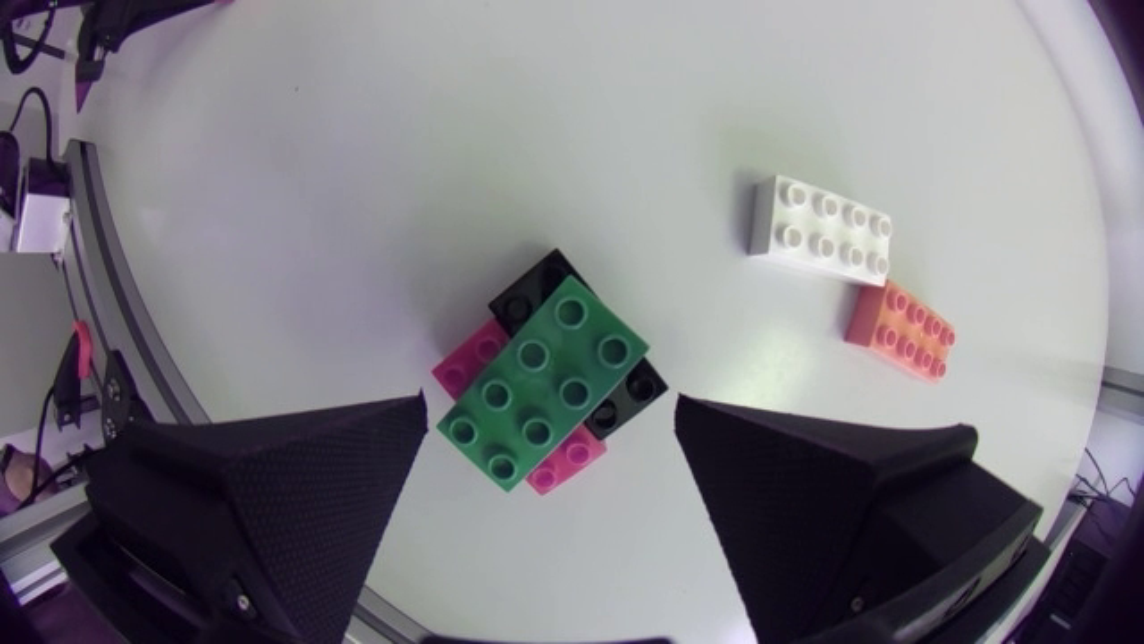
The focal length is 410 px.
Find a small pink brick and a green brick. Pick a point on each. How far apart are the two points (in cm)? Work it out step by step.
Small pink brick: at (581, 448), depth: about 13.7 cm
Green brick: at (574, 351), depth: about 11.4 cm
Difference across the image: about 3.8 cm
Depth difference = 13.7 - 11.4 = 2.3 cm
Straight-line distance = sqrt(difference across the image^2 + depth difference^2) = sqrt(3.8^2 + 2.3^2) = 4.4 cm
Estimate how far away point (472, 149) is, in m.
0.154
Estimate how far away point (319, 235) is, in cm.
15.9
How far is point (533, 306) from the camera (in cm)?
13.7
